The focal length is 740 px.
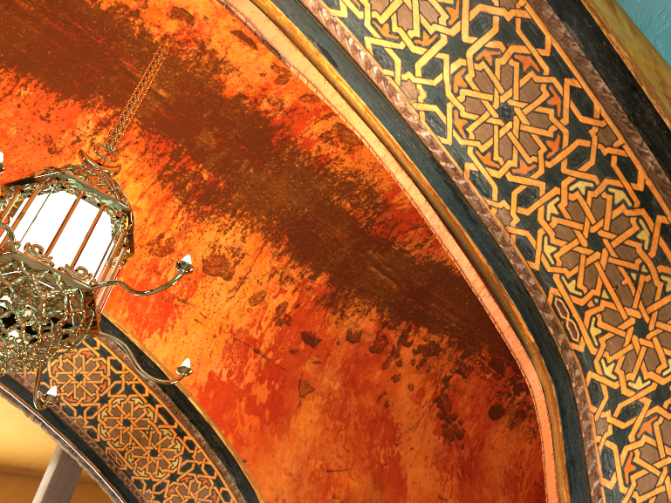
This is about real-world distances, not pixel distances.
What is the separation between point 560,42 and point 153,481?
149 inches

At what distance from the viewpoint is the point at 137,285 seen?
16.4ft

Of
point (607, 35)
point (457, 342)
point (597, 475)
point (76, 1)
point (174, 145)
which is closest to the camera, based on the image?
point (597, 475)

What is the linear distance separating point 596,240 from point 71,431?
3.79 m

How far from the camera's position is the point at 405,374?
5763 millimetres

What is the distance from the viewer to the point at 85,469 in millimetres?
5524

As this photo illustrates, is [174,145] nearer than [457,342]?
Yes

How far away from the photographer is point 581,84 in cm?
306

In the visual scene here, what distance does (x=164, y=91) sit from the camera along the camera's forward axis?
4.92 m

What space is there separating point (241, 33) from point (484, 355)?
3.02m

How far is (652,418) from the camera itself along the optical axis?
106 inches

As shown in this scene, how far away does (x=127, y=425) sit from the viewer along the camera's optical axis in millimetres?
5148

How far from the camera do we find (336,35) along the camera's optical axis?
351cm

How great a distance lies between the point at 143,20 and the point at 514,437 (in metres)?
4.07

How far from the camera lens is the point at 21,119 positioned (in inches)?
190

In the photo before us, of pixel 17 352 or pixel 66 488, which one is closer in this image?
pixel 17 352

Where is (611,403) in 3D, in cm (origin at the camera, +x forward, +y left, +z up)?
(293, -113, -63)

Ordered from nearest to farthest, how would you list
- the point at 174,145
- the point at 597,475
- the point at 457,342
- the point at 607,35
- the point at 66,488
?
the point at 597,475, the point at 607,35, the point at 174,145, the point at 457,342, the point at 66,488

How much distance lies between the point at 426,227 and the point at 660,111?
2609 mm

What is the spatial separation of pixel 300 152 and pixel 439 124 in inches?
70.6

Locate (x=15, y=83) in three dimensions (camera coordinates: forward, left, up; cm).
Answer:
(480, 167, 88)

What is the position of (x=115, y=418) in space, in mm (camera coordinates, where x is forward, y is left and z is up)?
(5176, 1326, -1072)

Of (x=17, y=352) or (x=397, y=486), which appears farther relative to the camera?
(x=397, y=486)
